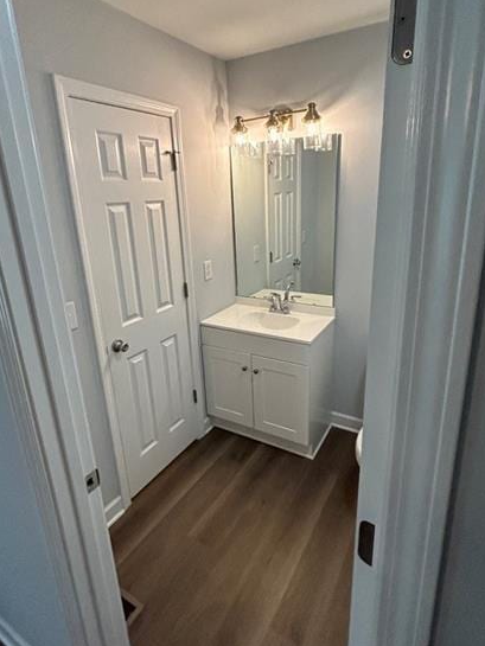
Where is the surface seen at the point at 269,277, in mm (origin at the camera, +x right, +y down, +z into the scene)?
(189, -320, 2465)

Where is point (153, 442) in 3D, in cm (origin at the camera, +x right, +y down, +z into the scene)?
(-50, 67, 209)

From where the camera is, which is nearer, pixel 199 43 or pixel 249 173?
pixel 199 43

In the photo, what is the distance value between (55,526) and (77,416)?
0.87ft

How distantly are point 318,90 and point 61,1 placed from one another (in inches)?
50.5

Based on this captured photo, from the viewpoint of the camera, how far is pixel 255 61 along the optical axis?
200 centimetres

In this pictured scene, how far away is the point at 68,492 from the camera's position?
0.88m

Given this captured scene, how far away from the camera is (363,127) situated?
1880 mm

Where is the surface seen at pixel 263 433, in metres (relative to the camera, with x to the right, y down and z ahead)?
(0.14, 0.69, 2.35)

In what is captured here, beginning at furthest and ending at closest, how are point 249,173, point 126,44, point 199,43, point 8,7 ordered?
point 249,173, point 199,43, point 126,44, point 8,7

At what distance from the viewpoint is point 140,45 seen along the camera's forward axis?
1576 mm

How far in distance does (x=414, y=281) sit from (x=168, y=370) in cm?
185

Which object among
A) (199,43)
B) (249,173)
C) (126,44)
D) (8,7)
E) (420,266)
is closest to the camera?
(420,266)

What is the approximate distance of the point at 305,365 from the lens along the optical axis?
2.00m

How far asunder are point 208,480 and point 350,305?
1.32m

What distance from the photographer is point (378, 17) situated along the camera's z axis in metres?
1.63

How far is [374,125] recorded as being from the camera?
72.9 inches

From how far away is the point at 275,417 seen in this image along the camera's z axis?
87.0 inches

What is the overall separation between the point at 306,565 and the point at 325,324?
120 cm

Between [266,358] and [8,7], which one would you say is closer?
[8,7]

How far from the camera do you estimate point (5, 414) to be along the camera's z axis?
871 millimetres

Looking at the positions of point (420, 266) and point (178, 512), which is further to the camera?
point (178, 512)

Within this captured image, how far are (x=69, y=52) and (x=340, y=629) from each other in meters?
2.42
